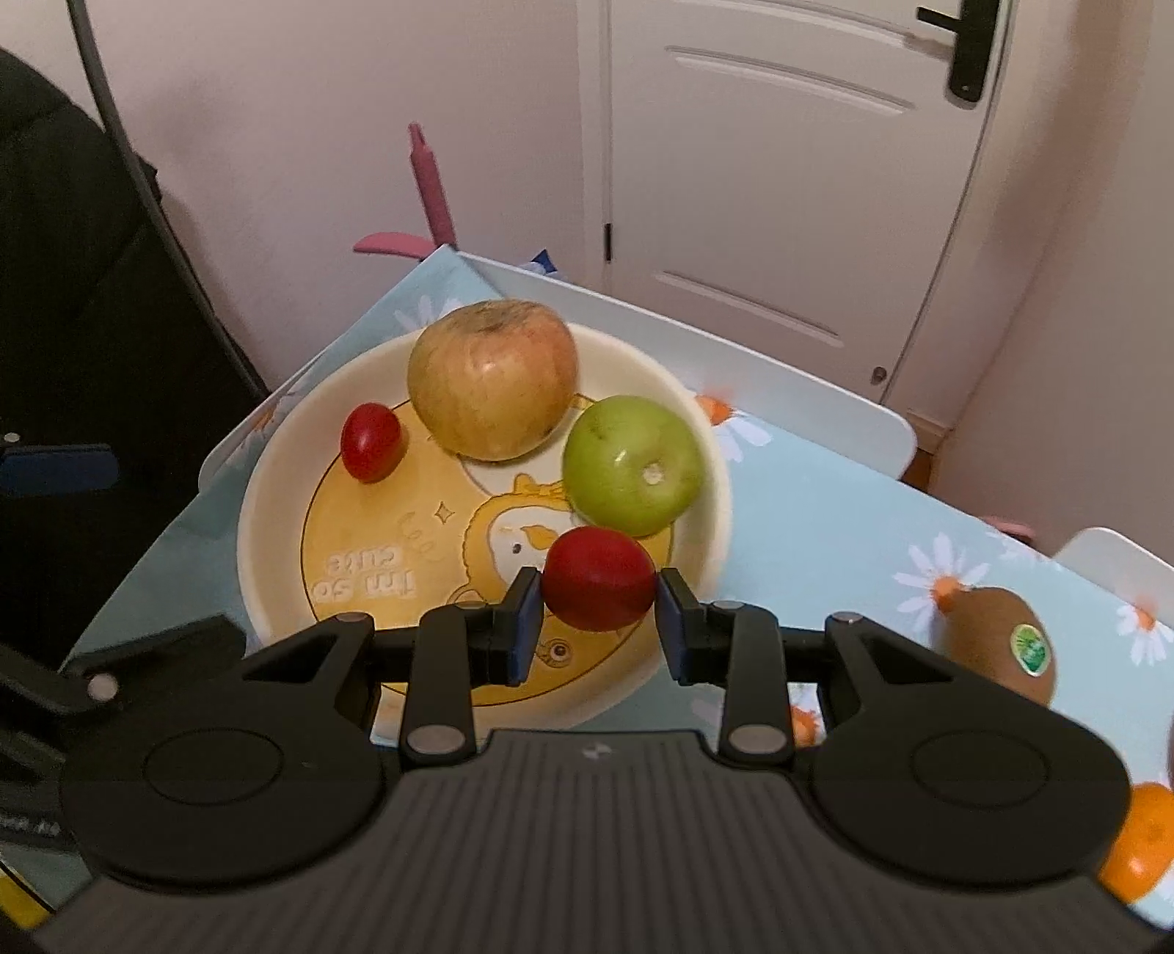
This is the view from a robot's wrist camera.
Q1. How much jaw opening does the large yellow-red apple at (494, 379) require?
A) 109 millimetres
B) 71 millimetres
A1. B) 71 millimetres

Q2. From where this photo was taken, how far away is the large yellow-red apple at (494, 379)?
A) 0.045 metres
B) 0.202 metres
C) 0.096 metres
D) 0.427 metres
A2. B) 0.202 metres

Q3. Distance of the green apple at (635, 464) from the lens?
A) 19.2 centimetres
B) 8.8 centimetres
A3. A) 19.2 centimetres

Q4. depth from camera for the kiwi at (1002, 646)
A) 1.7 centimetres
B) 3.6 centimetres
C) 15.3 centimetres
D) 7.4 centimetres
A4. C) 15.3 centimetres

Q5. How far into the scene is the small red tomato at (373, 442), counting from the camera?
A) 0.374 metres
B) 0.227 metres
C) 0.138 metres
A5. B) 0.227 metres

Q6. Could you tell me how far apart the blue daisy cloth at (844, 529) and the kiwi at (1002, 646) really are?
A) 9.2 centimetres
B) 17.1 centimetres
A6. A) 9.2 centimetres

